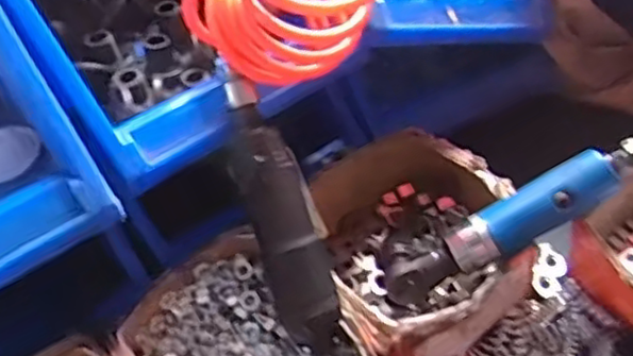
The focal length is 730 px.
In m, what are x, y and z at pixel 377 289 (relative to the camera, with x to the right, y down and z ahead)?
(0.047, 0.084, 0.555)

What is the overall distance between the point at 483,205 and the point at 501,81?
0.596ft

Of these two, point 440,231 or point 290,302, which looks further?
point 440,231

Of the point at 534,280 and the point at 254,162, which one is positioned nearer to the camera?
the point at 254,162

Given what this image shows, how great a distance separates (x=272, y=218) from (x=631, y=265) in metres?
0.277

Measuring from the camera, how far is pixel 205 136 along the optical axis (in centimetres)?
48.5

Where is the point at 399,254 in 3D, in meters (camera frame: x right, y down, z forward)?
(0.062, 0.057, 0.539)

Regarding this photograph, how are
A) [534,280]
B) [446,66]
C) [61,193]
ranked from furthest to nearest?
[446,66] → [534,280] → [61,193]

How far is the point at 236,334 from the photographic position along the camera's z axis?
1.735 feet

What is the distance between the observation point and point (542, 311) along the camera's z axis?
1.743 feet

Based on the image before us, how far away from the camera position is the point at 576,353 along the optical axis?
0.500 metres

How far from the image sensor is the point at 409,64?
0.728 metres

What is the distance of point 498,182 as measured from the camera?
1.795 ft

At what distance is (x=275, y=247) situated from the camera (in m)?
0.470

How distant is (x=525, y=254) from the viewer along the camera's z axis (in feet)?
1.673

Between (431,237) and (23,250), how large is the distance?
293 mm

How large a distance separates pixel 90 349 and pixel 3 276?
0.086 meters

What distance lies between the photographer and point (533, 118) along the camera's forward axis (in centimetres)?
69.0

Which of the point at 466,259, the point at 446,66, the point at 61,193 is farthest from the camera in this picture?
the point at 446,66

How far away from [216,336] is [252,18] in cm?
22.7

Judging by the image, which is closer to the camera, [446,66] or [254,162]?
[254,162]

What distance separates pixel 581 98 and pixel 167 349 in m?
0.413

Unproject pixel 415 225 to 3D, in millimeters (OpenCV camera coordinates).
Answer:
(80, 38, 583)
